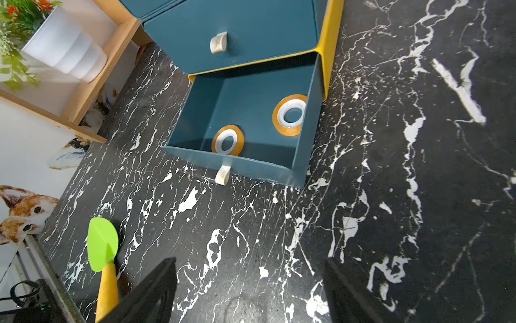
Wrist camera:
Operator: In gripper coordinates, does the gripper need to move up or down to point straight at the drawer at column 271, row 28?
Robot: up
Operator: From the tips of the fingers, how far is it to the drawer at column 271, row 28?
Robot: 7.1 in
